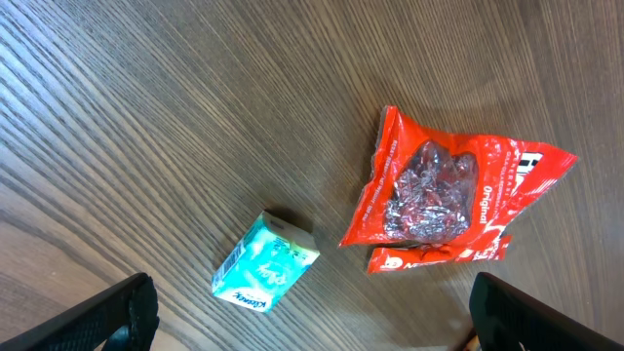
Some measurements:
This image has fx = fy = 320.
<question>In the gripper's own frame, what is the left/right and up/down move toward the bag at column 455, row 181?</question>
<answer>Move the gripper 10.4 cm right and 3.2 cm down.</answer>
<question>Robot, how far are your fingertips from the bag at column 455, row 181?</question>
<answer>Estimated at 17.1 cm.</answer>
